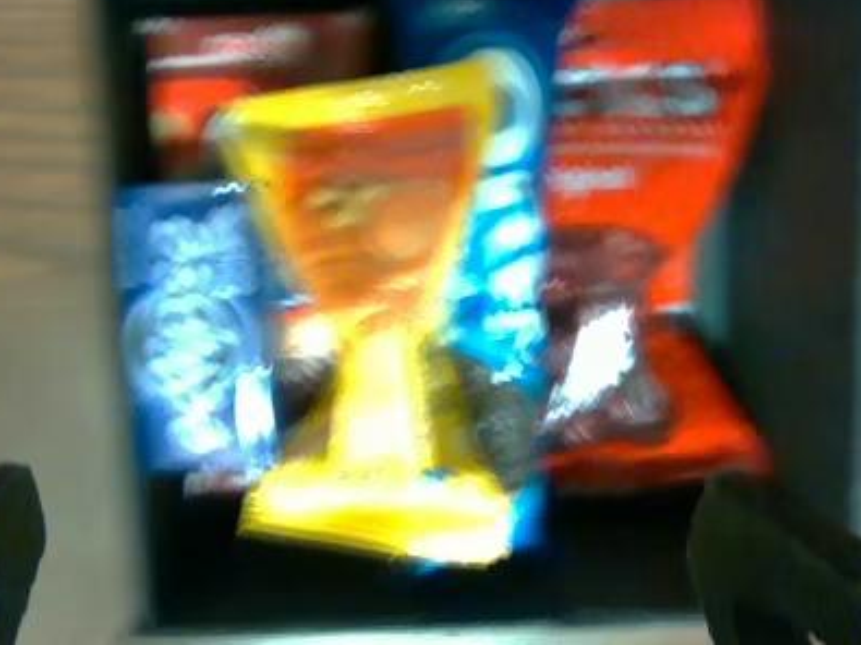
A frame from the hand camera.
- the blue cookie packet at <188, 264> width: 39 mm
